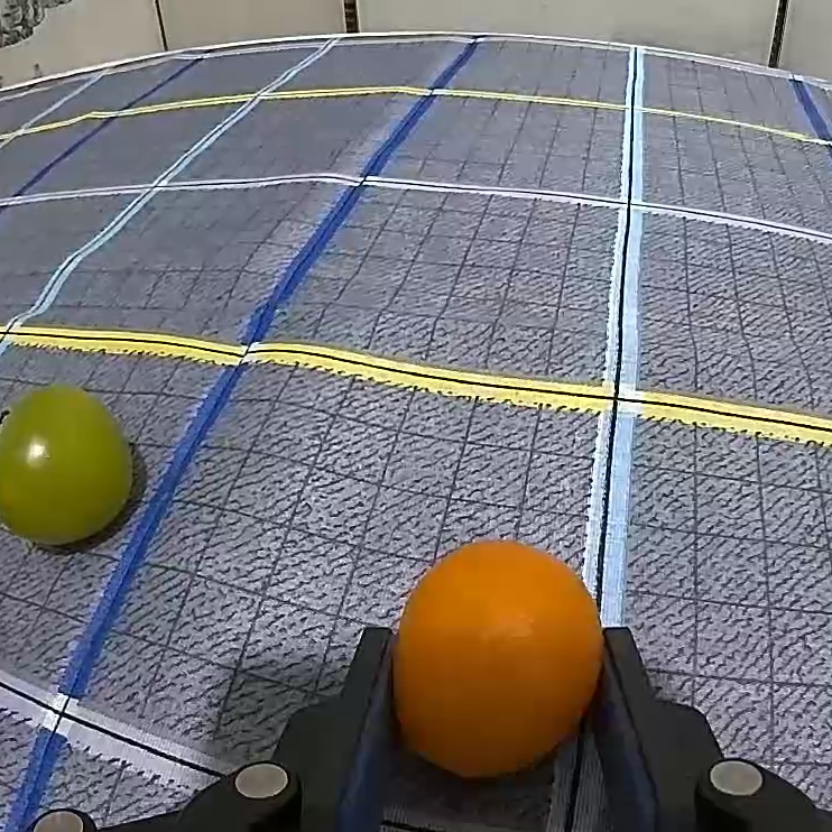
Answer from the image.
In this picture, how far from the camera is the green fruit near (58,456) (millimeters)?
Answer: The green fruit near (58,456) lies at roughly 128 millimeters from the camera.
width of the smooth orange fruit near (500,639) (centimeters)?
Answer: The real width of the smooth orange fruit near (500,639) is roughly 3.2 centimeters.
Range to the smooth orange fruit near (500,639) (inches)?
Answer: The camera sees the smooth orange fruit near (500,639) at a depth of 3.8 inches.
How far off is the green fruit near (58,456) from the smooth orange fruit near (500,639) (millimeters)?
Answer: From the smooth orange fruit near (500,639) to the green fruit near (58,456) it is 104 millimeters.
